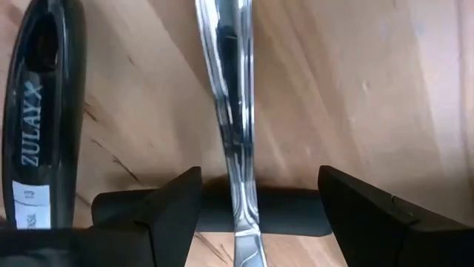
Prompt: For the TCP to reach the silver metal handle at 229,96, what translation is needed in the TCP frame?
(1) 1 centimetre left, 4 centimetres up, 1 centimetre back
(2) 1 centimetre left, 4 centimetres down, 1 centimetre back
Response: 1

Prompt: how far up or down should you move the gripper, in its own frame, to line up on the black labelled handle at 40,96?
(1) 4 centimetres up
(2) 4 centimetres down
Response: 1

Prompt: i need the depth for the black labelled handle at 40,96
(1) 4 centimetres
(2) 18 centimetres
(3) 9 centimetres
Response: 3

Prompt: To get my fingers lined up with the black labelled handle at 40,96, which way and how far do I move sideways?
(1) 8 centimetres right
(2) 8 centimetres left
Response: 2

